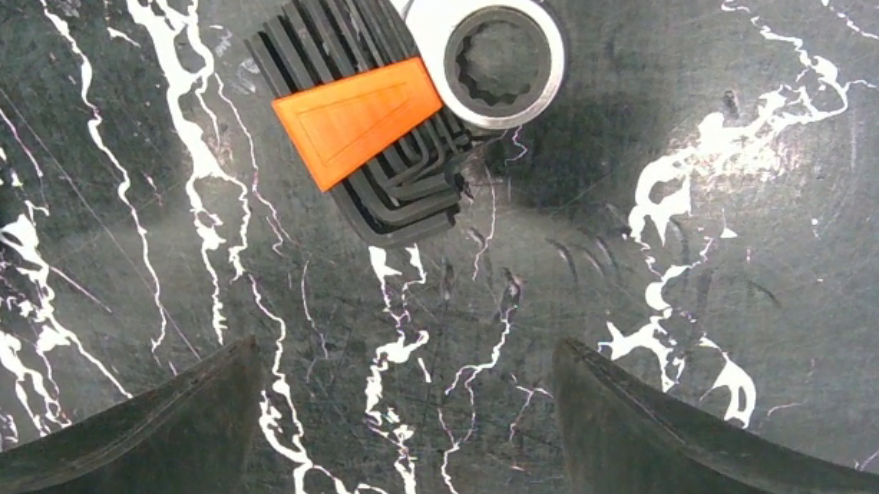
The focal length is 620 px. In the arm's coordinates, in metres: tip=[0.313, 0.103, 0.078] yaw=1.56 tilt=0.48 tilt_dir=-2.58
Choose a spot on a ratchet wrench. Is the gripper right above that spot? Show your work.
Ratchet wrench: at (450, 2)
Spot straight below the gripper: (458, 241)
Error right in the image ≈ -0.002 m
Error up in the image ≈ 0.073 m
Image right, in the arm's axes = (cos(yaw), sin(yaw)) = (cos(1.56), sin(1.56)) = (0.011, 1.000)
Image up, in the arm's axes = (-sin(yaw), cos(yaw)) = (-1.000, 0.011)
Move = error right · image right + error up · image up = -0.002 · (0.011, 1.000) + 0.073 · (-1.000, 0.011) = (-0.073, -0.001) m
New position = tip + move = (0.313, 0.103) + (-0.073, -0.001) = (0.240, 0.102) m
Distance to move = √((-0.073)² + (-0.001)²) = 0.073 m
Lined up (within 0.02 m)? 0.073 ≥ 0.02, so no
